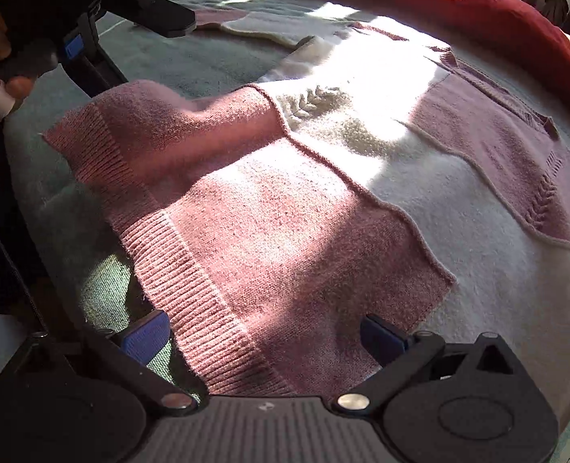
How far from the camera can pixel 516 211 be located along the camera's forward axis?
8.53 inches

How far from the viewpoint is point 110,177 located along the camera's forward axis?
0.629ft

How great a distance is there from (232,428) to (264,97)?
23.9 centimetres

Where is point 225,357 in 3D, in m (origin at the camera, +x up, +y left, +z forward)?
(-0.074, 0.035, 0.163)

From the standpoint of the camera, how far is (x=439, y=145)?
0.25 meters

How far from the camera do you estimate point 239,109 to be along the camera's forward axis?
22.4 cm

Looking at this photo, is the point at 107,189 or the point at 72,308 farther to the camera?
the point at 107,189

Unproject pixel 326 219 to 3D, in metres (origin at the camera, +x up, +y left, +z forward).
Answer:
(0.009, -0.029, 0.211)

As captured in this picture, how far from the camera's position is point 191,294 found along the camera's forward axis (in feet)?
0.59

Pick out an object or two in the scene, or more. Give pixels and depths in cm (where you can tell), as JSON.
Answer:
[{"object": "red blanket", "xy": [498, 3]}, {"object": "green plaid bedspread", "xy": [195, 60], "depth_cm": 34.5}]

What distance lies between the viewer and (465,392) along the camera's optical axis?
0.05 m

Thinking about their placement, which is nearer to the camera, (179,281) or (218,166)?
(179,281)

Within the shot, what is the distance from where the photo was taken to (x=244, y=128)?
0.761 feet

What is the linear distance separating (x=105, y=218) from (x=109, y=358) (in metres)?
0.16

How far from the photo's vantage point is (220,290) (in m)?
0.18

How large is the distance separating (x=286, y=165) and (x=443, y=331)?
6.70 inches

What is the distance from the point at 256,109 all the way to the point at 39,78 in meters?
0.51

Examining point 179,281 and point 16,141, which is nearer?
point 179,281
